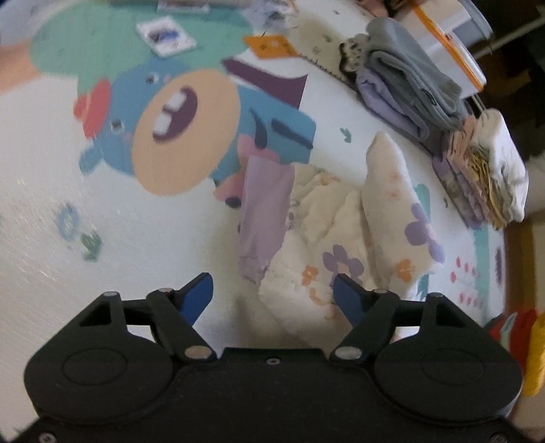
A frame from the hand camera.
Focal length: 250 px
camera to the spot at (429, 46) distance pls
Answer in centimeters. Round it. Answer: 53 cm
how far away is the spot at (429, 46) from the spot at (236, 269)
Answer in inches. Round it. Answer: 33 in
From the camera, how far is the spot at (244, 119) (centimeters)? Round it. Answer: 27 cm
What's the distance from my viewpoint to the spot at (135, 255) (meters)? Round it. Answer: 0.19 m
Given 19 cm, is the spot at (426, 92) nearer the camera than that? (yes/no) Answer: No
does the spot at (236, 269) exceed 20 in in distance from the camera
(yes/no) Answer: No
